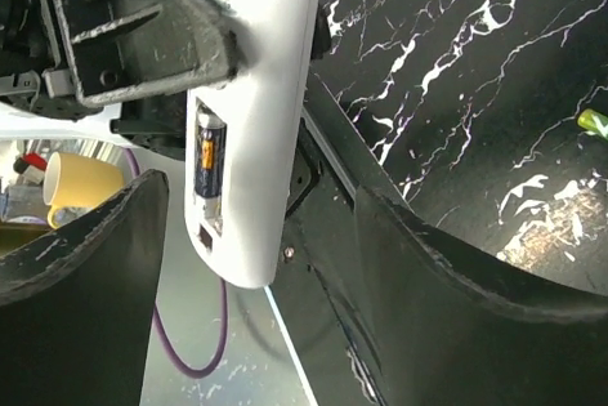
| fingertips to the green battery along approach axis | 9.5 centimetres |
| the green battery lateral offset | Right 18.0 centimetres |
